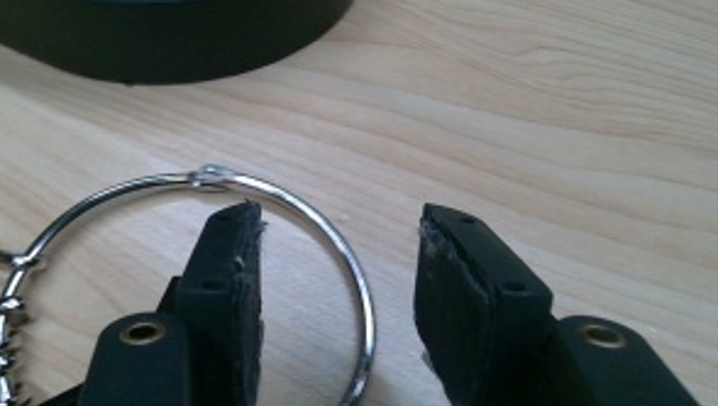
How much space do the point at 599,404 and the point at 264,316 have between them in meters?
0.084

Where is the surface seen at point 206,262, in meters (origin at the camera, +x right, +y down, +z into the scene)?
(-0.023, 0.009, 0.077)

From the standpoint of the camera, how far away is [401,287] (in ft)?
0.450

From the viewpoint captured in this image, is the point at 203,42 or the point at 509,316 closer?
the point at 509,316

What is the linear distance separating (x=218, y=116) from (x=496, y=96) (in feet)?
0.299

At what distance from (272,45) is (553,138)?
0.307 ft

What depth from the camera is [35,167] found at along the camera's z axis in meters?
0.145

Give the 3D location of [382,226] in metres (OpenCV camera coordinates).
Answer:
(0.006, 0.006, 0.147)

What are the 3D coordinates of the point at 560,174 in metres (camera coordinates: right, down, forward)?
(0.059, -0.008, 0.167)

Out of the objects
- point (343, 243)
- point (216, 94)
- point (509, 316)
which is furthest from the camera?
point (216, 94)

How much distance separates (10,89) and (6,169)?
0.110 ft

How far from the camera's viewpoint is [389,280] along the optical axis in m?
0.138

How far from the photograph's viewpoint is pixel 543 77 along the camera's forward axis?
19.2 cm

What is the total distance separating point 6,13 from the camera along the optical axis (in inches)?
6.03

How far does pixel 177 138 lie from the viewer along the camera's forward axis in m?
0.156

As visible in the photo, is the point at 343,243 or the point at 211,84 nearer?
the point at 343,243

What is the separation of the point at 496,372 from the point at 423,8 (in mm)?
164

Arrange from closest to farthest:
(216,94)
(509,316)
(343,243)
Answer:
(509,316) → (343,243) → (216,94)

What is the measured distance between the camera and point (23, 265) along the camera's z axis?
12.2 centimetres

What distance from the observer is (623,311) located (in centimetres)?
14.3

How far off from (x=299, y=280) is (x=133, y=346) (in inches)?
2.86

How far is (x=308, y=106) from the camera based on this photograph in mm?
170

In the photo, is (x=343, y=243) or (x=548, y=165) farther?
(x=548, y=165)
